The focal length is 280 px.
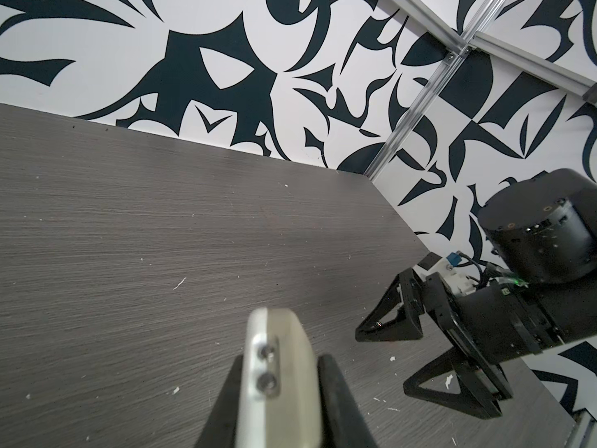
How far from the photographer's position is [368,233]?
687 mm

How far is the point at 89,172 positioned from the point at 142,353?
0.903ft

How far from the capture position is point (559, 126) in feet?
2.09

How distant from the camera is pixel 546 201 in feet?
0.65

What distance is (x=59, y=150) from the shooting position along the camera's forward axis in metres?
0.39

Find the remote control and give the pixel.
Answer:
[275,325]

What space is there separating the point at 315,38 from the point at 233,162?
0.31 meters

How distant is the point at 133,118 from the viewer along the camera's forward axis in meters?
0.53

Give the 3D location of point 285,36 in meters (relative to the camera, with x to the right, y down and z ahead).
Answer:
(-0.029, -0.366, 0.561)

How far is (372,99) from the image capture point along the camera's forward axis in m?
0.79

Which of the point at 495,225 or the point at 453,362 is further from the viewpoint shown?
the point at 453,362

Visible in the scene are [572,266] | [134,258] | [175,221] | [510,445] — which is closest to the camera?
[572,266]

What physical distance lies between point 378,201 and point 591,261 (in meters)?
0.67

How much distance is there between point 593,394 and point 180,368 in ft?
2.64

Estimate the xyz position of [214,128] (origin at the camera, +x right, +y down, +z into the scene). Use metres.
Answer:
(-0.196, -0.208, 0.622)

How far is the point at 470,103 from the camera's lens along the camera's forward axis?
77.2 centimetres

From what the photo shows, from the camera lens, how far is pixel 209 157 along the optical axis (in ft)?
1.88

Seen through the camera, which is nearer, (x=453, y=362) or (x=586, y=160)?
(x=453, y=362)
